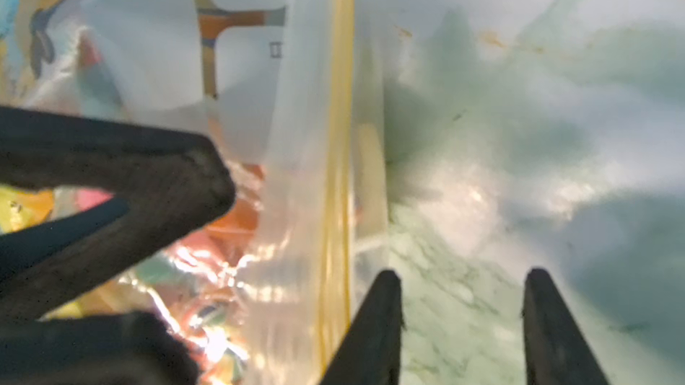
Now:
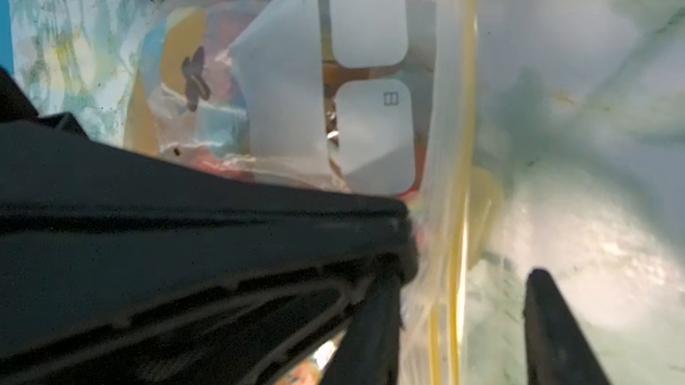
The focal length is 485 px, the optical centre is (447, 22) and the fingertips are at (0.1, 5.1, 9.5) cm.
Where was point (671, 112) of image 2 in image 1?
[609, 49]
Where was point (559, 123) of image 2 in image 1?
[487, 70]
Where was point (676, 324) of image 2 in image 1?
[614, 281]
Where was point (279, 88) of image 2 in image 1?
[148, 42]
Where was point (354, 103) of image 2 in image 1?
[234, 56]
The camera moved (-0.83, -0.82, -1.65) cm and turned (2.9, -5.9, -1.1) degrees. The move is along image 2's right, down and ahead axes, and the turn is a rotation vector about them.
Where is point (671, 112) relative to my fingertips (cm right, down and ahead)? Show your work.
Same point in image 1: (609, 49)
Lens distortion: small, but non-square pixels can throw off triangulation
Depth by eye ≈ 10.5 cm
Right of the camera ≈ 4.8 cm
Down from the camera ≈ 1.8 cm
Offset = (right, down, depth) - fingertips = (4.8, 1.8, 10.5) - (0.1, 5.1, 9.5) = (4.7, -3.3, 1.0) cm
Between the fingers? no
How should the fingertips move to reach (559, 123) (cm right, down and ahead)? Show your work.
Same point in image 1: (487, 70)
Lens distortion: small, but non-square pixels can throw off triangulation
Depth by eye ≈ 12.2 cm
Right of the camera = (x - centre x) * depth / focal length = (559 - 447) * 12.2 / 485 = 2.8 cm
Down from the camera = (y - centre y) * depth / focal length = (123 - 22) * 12.2 / 485 = 2.5 cm
Offset = (right, down, depth) - fingertips = (2.8, 2.5, 12.2) - (0.1, 5.1, 9.5) = (2.7, -2.6, 2.7) cm
Between the fingers? no
